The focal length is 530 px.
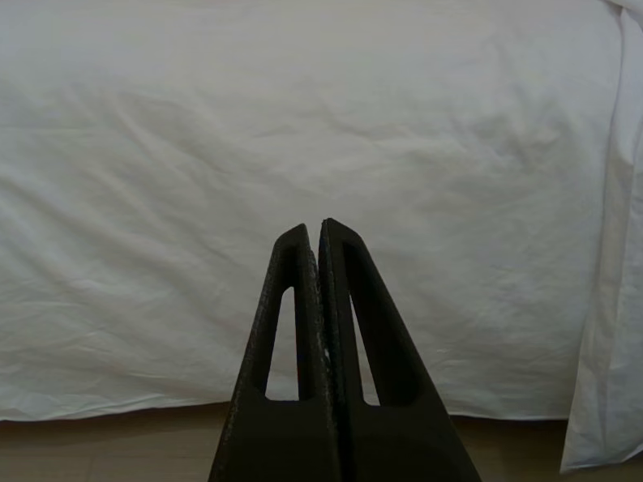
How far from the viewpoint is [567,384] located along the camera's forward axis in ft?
2.084

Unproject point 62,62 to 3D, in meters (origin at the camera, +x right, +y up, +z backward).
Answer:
(-0.253, 0.174, -0.501)

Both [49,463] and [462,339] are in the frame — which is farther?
[49,463]

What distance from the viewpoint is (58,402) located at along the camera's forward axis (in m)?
0.621

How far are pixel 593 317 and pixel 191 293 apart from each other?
0.421 metres

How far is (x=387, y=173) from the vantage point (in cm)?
53.0

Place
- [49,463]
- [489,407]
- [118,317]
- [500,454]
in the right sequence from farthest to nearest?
[500,454] → [49,463] → [489,407] → [118,317]

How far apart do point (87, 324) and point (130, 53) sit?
0.287 meters

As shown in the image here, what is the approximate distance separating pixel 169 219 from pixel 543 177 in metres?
0.372

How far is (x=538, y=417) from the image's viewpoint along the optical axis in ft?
2.211

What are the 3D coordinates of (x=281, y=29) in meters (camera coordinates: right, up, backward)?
(-0.042, 0.216, -0.549)

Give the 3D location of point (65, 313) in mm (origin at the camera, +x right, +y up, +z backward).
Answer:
(-278, -78, -548)

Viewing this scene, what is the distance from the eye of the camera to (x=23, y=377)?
59.1cm

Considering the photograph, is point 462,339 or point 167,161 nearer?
point 167,161

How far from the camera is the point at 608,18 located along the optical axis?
59.1cm

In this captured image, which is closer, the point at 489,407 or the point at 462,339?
the point at 462,339

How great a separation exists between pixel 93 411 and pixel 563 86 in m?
0.641

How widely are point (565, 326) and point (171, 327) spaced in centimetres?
42.9

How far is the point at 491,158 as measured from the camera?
1.756 feet

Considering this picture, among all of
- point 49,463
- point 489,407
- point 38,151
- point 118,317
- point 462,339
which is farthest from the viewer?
point 49,463

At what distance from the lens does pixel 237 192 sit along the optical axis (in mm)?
521

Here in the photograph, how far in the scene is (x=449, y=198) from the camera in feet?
1.777

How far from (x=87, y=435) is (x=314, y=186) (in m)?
0.572
